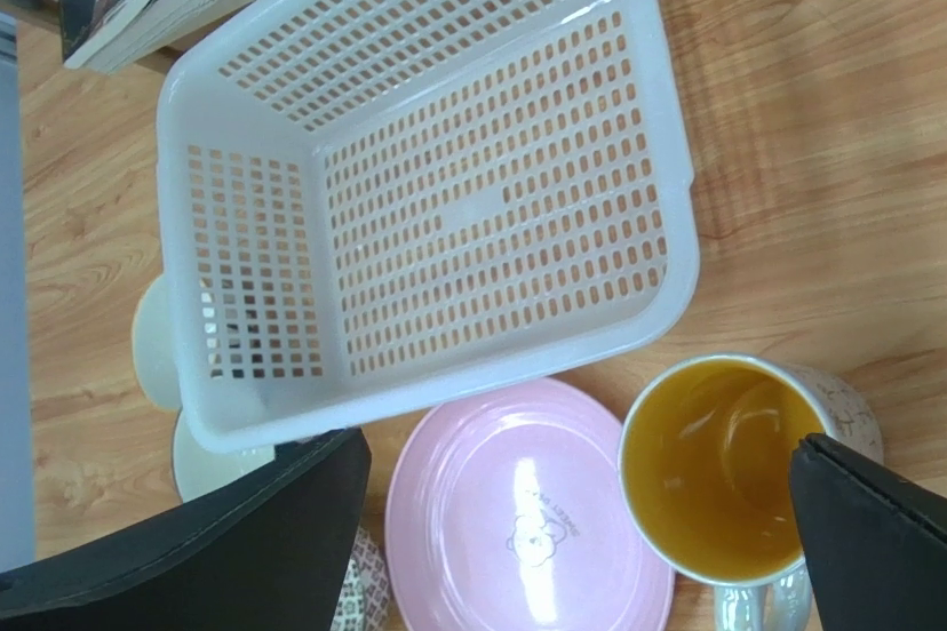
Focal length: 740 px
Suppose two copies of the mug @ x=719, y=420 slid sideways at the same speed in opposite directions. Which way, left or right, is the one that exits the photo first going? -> right
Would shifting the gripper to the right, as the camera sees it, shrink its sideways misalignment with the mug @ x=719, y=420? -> yes
